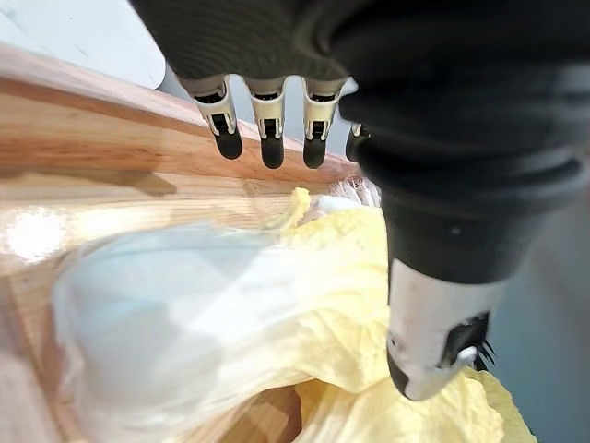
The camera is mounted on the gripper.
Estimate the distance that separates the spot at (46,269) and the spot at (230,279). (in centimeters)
7.4 cm
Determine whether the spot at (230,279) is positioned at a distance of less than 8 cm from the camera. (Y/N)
N
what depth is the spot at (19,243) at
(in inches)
4.3 in
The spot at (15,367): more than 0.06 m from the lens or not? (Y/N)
Y
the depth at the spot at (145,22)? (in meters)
0.069 m
